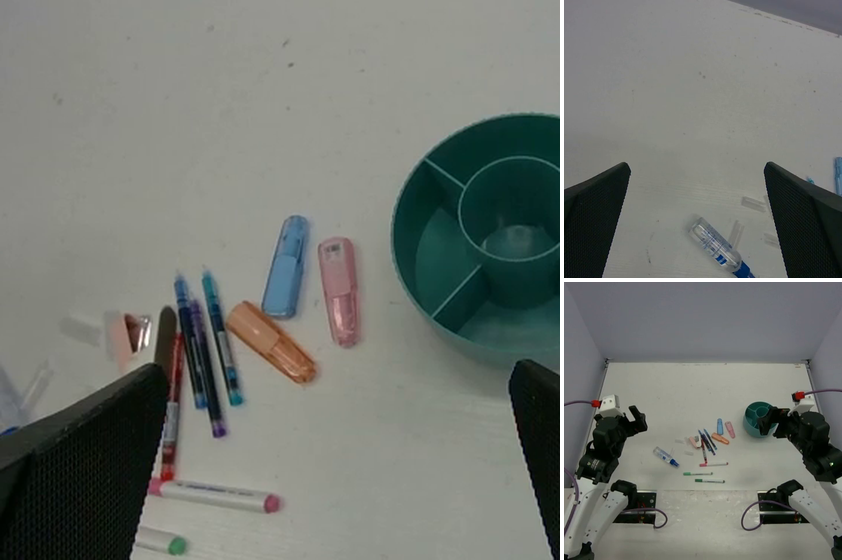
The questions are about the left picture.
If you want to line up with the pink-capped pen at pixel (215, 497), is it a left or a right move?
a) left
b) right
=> a
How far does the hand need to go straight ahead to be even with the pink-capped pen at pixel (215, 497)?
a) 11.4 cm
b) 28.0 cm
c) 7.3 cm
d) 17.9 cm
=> c
